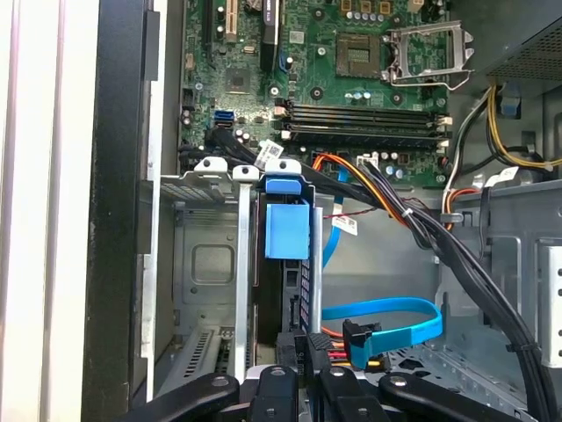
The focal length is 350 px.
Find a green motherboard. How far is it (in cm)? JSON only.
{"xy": [334, 70], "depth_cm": 31.7}
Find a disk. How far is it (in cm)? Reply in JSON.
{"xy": [286, 290], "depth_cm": 17.1}
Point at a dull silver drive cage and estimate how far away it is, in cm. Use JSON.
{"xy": [243, 264], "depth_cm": 16.7}
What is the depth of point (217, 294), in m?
0.315
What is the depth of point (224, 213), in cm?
31.8
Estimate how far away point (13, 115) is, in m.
0.308
